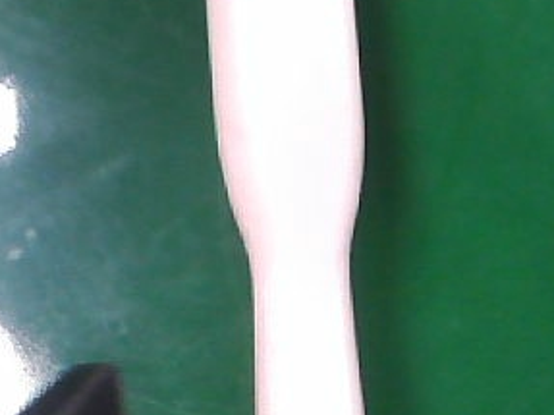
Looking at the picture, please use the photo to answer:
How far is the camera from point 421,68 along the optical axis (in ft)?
1.032

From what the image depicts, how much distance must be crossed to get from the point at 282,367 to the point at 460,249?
3.83 inches

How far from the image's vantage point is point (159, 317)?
28.8cm

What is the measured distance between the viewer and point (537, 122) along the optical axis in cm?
31.1

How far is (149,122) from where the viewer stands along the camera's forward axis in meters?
0.305

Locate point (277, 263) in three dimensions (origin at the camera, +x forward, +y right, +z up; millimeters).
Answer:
(235, 0, -14)

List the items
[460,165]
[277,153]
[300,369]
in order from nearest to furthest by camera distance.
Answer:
[300,369]
[277,153]
[460,165]

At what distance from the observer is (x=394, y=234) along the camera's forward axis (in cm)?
29.8

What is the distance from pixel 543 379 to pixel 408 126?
9.1cm

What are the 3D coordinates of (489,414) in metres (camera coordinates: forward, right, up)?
(0.283, 0.064, -0.062)

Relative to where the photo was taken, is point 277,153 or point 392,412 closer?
point 277,153

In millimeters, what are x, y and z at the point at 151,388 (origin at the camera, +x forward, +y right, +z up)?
(283, -36, -52)

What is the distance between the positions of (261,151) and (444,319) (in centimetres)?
8.7

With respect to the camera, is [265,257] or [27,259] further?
[27,259]

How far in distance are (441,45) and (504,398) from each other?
119 mm

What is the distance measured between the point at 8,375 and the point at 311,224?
0.104 metres

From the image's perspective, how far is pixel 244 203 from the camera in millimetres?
246

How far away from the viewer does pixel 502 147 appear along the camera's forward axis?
0.308 metres

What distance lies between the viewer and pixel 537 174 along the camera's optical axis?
30.5cm

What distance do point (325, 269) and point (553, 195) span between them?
0.351 ft

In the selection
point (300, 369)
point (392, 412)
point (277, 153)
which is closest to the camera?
point (300, 369)

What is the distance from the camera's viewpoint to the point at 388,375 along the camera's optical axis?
28.6 centimetres

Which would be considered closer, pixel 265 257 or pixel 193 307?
pixel 265 257
